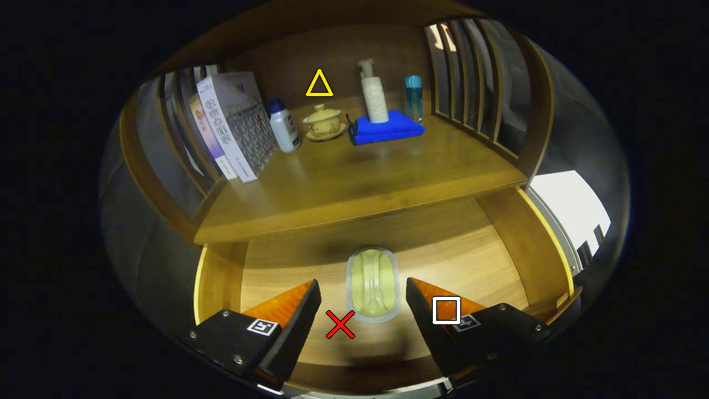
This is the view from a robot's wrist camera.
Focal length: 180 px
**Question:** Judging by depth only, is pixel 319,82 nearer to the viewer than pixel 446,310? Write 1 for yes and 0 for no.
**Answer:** 0

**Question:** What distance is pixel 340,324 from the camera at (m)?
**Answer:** 0.195 m

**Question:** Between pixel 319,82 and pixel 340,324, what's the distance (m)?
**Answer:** 0.540 m

